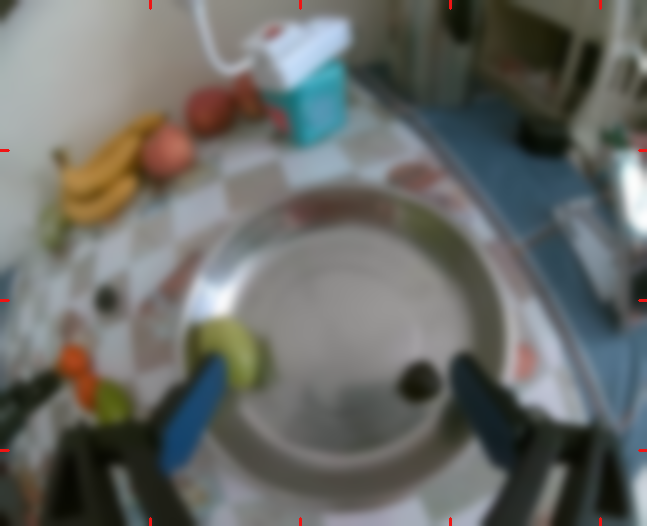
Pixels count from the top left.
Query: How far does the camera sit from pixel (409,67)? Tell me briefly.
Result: About 30.0 centimeters from the camera.
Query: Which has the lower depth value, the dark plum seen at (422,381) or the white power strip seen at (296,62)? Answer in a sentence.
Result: The dark plum is nearer the lens.
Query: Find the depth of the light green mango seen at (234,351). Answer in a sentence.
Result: The light green mango seen at (234,351) sits about 17.2 centimeters away.
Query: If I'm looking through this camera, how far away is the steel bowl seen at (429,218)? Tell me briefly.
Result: Looks like 20.2 centimeters.
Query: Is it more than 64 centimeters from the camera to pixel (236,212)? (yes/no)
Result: no
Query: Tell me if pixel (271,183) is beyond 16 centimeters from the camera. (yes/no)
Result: yes
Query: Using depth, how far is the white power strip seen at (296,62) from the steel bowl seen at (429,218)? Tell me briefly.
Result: 18.1 centimeters
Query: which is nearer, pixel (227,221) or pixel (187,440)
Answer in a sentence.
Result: It's pixel (187,440).
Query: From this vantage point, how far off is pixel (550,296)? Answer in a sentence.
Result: It's roughly 18.0 centimeters from the lens.
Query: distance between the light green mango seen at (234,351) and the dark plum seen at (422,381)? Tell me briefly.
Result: Straight line: 12.2 centimeters.
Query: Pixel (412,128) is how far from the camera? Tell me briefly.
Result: About 29.6 centimeters from the camera.
